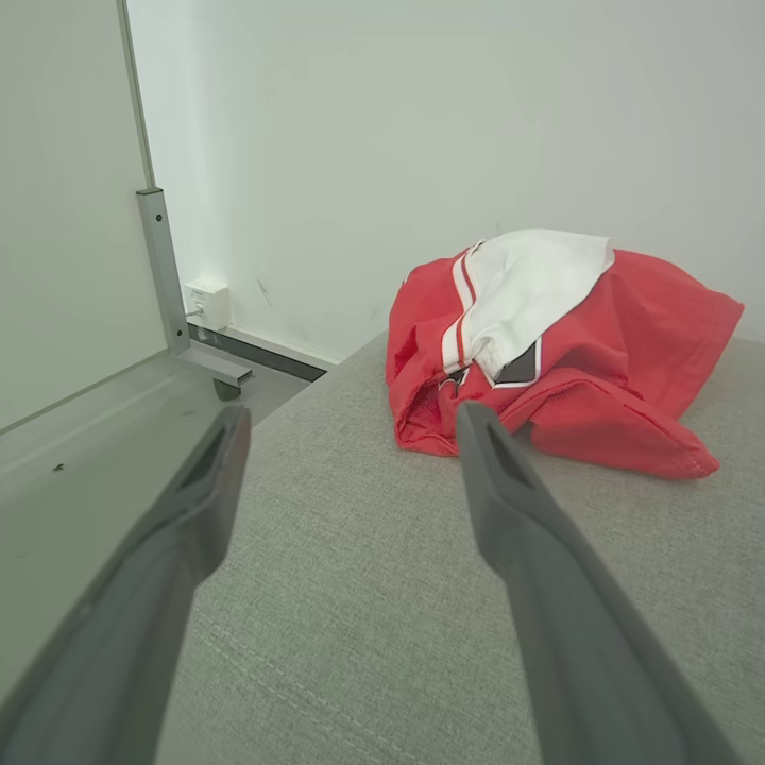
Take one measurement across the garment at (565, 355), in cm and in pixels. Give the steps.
Physical span ≈ 22.3 cm
Opposite edges: (389, 338), (711, 370)
Span in the image = √((711 − 389)² + (370 − 338)²) = 324 px
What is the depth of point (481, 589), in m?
0.257
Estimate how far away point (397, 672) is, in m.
0.230
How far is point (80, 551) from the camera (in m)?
0.734
